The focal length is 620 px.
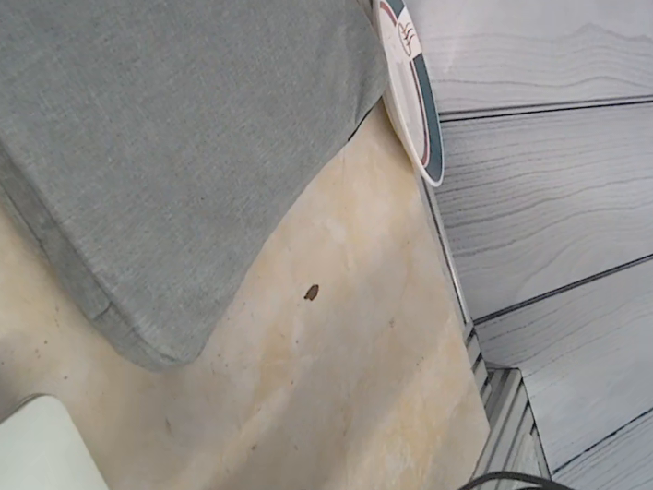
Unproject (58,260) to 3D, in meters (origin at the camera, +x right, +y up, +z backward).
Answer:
(-0.112, -0.006, -0.253)

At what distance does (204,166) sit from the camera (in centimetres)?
30.3

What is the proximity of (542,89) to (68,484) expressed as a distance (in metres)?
0.488

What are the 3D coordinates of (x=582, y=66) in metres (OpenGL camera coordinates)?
(0.224, 0.148, -0.549)

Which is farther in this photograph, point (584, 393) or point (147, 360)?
point (584, 393)

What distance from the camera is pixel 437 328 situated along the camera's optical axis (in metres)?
0.586

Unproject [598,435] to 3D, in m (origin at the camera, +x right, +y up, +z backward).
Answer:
(0.297, -0.193, -0.714)

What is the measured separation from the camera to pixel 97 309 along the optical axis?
0.263m

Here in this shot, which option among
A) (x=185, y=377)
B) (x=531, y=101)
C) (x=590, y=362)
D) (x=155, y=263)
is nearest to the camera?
(x=155, y=263)

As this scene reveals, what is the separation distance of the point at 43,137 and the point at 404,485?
0.393 meters

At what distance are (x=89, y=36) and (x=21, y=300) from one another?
10.9 centimetres

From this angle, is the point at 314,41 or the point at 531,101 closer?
the point at 314,41

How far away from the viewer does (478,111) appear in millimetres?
597

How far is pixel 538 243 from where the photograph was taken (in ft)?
2.092

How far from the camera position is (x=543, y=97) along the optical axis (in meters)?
0.572

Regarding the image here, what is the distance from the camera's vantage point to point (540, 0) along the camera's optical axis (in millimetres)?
535

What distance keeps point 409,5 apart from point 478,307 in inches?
12.36

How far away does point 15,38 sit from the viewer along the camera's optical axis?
226 mm

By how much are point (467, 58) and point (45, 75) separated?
431 millimetres

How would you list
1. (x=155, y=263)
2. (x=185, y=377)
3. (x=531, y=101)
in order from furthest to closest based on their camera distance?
(x=531, y=101), (x=185, y=377), (x=155, y=263)

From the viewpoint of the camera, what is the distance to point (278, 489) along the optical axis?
38.6cm

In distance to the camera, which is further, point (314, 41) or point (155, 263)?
point (314, 41)

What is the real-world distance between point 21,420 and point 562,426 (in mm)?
628
